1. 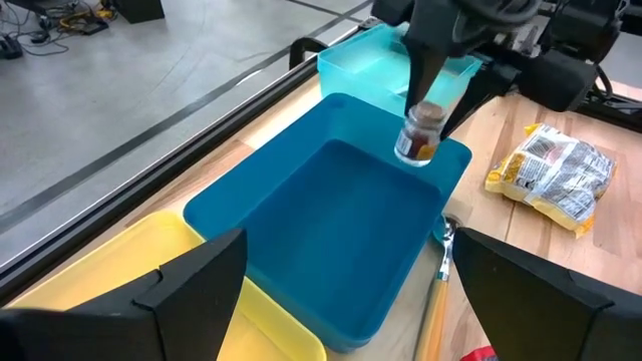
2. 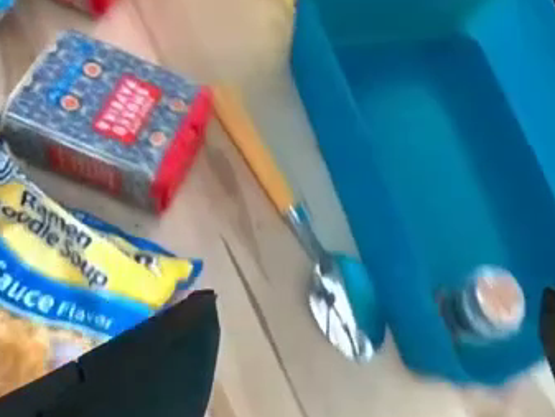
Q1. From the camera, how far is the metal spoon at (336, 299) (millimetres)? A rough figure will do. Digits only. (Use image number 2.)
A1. 303

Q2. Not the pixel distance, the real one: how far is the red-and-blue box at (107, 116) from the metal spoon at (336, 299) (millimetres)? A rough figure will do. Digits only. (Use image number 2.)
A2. 153

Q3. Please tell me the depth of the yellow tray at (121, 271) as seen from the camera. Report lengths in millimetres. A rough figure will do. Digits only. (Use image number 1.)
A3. 265

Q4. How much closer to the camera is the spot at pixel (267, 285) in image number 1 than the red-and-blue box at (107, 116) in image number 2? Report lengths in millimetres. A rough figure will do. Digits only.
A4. 39

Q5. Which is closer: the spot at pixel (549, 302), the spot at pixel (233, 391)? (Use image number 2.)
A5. spot at pixel (549, 302)

